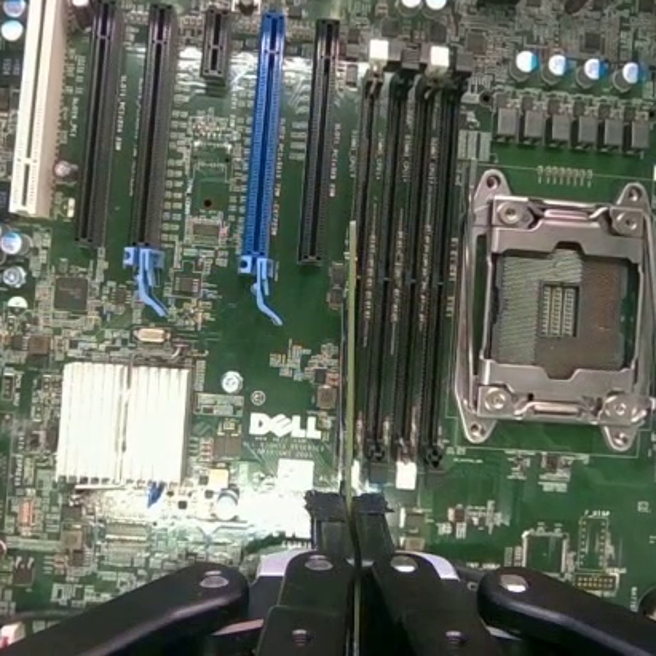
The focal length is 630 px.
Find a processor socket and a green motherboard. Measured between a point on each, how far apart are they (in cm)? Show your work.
Processor socket: at (557, 304), depth ≈ 23.8 cm
Green motherboard: at (557, 500), depth ≈ 23.8 cm
Gap across the image ≈ 7.5 cm
Depth gap = 23.8 - 23.8 = 0.0 cm
Distance = sqrt(gap across the image^2 + depth gap^2) = sqrt(7.5^2 + 0.0^2) = 7.5 cm
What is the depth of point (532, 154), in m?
0.242
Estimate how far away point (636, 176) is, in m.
0.244
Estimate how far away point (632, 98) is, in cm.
24.5
